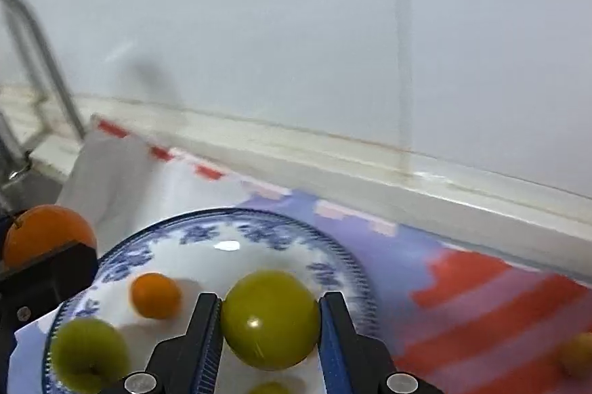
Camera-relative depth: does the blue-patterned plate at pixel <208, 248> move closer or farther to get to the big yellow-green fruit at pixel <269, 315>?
closer
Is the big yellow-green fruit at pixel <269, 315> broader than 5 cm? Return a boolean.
False
